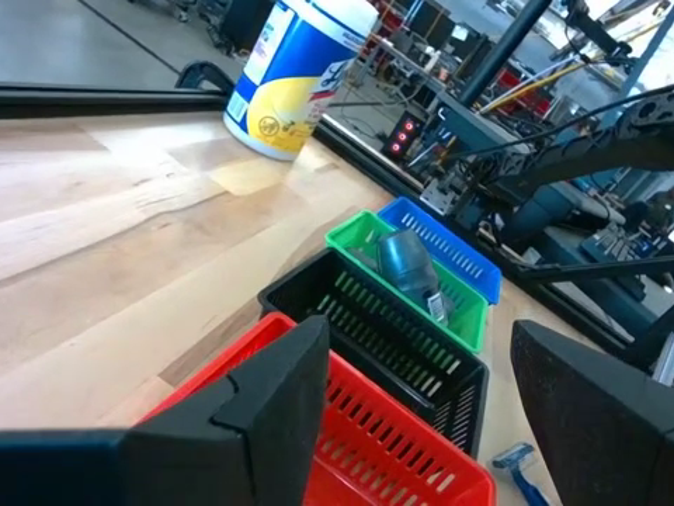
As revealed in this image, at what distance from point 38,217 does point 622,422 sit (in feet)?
1.175

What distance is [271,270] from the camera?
41.9cm

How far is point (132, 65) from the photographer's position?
269.7 cm

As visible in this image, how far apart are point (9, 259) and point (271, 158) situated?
1.221 ft

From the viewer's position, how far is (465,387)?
0.343 metres

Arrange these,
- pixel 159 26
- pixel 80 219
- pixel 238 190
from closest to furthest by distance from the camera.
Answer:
pixel 80 219
pixel 238 190
pixel 159 26

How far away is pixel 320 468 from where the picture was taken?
0.271m

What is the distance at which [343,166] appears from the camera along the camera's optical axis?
2.446ft

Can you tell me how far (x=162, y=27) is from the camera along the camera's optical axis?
3.434m

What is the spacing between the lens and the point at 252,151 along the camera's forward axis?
601 millimetres

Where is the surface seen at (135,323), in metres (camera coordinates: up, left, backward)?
(-0.044, 0.125, -0.296)

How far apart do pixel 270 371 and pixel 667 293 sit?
0.987 metres

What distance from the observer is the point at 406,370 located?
1.212 ft

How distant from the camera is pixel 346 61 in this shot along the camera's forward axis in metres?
0.586

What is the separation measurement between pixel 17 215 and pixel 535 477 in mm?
435

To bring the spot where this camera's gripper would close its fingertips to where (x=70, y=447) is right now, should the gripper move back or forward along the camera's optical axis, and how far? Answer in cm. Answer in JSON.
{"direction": "back", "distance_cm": 7.1}

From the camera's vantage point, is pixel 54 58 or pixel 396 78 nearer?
pixel 54 58

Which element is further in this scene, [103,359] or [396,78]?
[396,78]

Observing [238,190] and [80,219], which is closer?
[80,219]

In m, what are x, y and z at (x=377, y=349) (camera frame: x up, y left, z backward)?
(-0.080, -0.034, -0.376)

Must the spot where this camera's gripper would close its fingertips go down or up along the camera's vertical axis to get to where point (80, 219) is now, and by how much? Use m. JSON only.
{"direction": "up", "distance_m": 0.044}

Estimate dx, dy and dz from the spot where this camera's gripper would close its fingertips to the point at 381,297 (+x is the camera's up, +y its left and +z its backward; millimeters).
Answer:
(-15, -15, -254)

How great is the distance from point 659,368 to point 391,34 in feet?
12.834

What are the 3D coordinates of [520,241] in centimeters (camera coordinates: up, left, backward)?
(2.6, -40.3, -96.5)

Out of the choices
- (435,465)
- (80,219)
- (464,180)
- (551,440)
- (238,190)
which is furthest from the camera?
(464,180)

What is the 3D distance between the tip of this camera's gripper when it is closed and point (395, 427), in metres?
0.165

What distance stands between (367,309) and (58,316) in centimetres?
20.8
